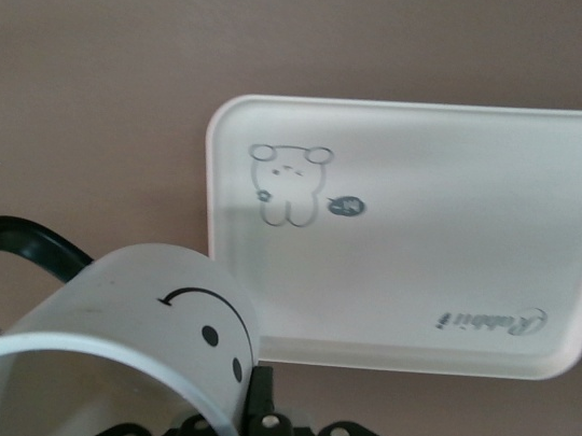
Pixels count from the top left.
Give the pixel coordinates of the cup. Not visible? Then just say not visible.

x=120, y=336

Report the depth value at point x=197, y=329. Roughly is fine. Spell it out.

twelve centimetres

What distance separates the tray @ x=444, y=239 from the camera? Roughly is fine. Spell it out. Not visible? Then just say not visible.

thirty-three centimetres

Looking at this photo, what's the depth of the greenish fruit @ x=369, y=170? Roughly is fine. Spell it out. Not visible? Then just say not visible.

not visible

